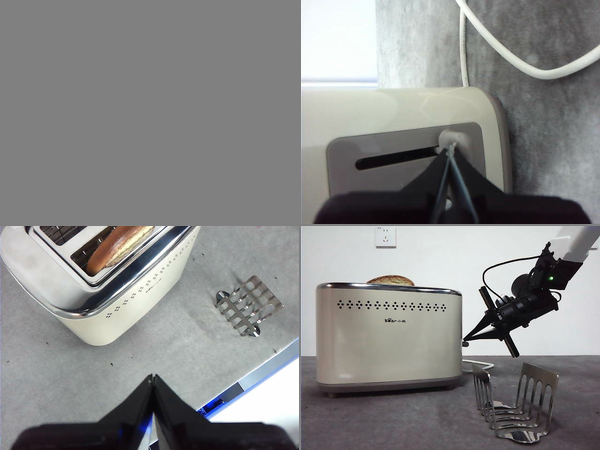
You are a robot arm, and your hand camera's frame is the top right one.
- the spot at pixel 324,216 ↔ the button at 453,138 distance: 4.6 inches
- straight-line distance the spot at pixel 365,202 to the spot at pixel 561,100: 5.8 inches
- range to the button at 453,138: 6.5 inches
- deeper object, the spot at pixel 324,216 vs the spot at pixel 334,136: the spot at pixel 334,136
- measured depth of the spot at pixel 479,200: 2.6 inches
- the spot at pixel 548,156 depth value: 6.6 inches
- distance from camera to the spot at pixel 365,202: 2.1 inches
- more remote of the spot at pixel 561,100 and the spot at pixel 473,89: the spot at pixel 473,89
